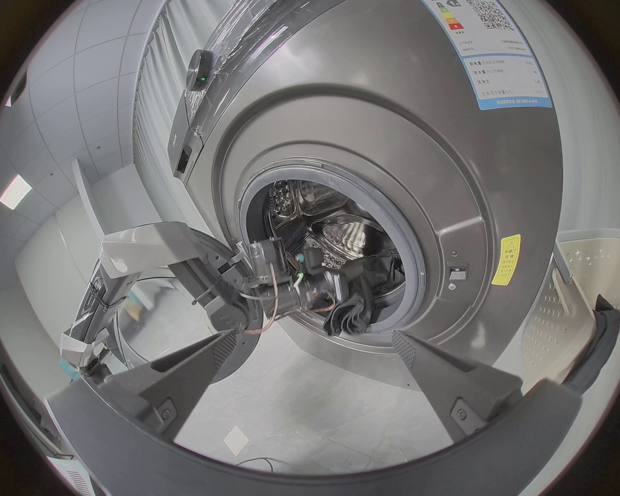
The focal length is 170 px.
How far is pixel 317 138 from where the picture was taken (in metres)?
0.14

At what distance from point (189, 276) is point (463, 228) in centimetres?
31.4

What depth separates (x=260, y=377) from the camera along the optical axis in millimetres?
585

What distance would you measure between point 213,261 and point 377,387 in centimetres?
57.7

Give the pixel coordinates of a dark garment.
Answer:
[603, 336]

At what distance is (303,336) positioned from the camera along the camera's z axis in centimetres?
50.4

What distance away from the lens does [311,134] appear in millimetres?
140

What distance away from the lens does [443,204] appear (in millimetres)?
112

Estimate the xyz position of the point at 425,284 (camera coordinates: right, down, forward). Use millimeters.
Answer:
(124, 40, 158)

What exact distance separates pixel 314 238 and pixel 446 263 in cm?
51.8

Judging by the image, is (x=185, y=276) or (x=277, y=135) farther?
(x=185, y=276)

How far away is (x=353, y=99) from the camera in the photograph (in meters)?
0.10

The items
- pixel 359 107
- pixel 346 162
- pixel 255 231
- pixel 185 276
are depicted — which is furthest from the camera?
pixel 255 231

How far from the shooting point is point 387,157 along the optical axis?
0.12 meters

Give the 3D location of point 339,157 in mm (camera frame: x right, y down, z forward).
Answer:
(27, -83, 142)

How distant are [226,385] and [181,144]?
2.982 feet

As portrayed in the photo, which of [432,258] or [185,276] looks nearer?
[432,258]

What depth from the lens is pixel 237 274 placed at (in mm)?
353
